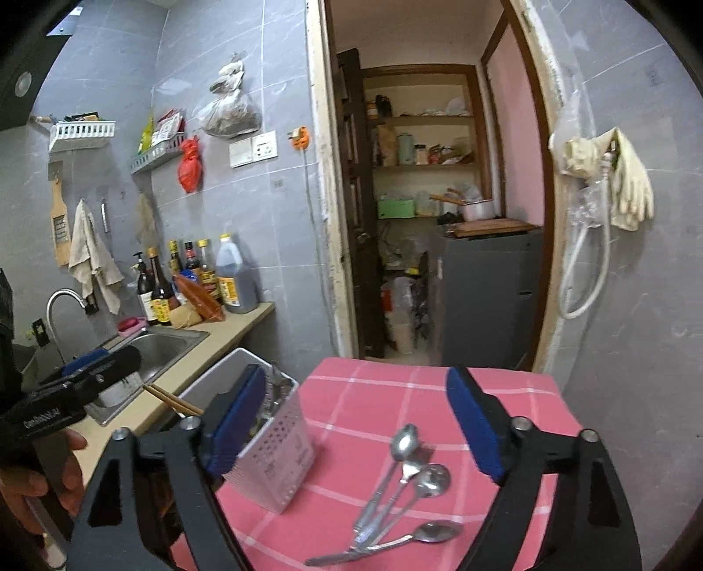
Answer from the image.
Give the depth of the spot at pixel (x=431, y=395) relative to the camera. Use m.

approximately 0.396 m

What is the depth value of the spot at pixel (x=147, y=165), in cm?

approximately 70.1 cm

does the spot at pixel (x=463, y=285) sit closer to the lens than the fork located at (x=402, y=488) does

no

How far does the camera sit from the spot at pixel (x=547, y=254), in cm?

approximately 71.5 cm

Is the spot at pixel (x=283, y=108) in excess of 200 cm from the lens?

no

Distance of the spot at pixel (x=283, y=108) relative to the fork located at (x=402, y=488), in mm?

approximately 917 mm

